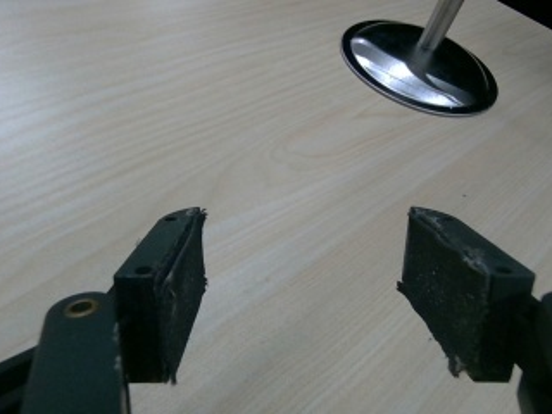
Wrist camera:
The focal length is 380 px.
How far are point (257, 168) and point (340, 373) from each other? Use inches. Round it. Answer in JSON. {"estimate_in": 5}
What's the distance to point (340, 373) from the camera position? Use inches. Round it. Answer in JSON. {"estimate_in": 7}
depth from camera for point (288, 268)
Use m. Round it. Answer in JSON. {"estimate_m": 0.19}
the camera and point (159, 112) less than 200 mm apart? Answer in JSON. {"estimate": false}
